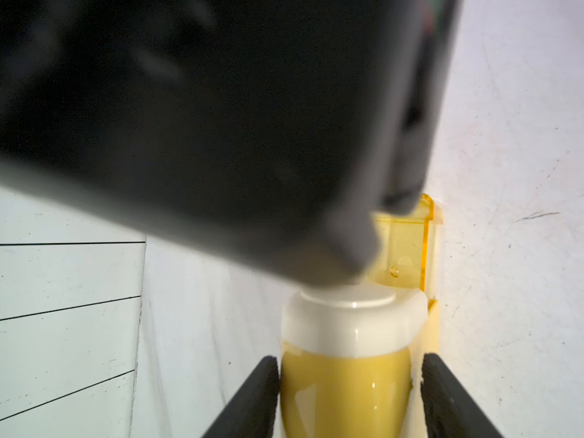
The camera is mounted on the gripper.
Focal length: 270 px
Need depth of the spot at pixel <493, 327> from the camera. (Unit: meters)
0.114
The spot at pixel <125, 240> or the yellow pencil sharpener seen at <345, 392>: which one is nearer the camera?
yellow pencil sharpener seen at <345, 392>
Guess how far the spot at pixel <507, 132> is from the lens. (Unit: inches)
4.4
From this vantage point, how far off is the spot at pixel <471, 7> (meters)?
0.120
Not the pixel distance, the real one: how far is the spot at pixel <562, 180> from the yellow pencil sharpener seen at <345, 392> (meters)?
0.120
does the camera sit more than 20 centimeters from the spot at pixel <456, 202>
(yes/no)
no
